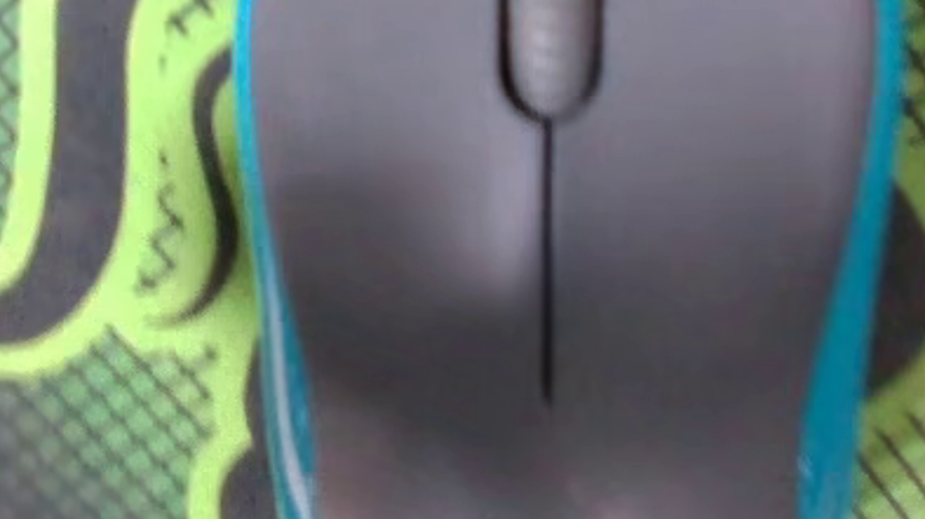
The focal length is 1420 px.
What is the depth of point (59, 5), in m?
0.14
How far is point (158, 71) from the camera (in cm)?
14.6
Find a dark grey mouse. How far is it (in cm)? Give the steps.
Position in the image: (559, 203)
Endpoints: (245, 185), (888, 185)
Apparent size = 888 - 245 = 643 px
True size: about 5.4 cm
Distance = focal length * true size / apparent size = 1420 * 5.4 / 643 = 11.9 cm
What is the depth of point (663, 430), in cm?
11.7
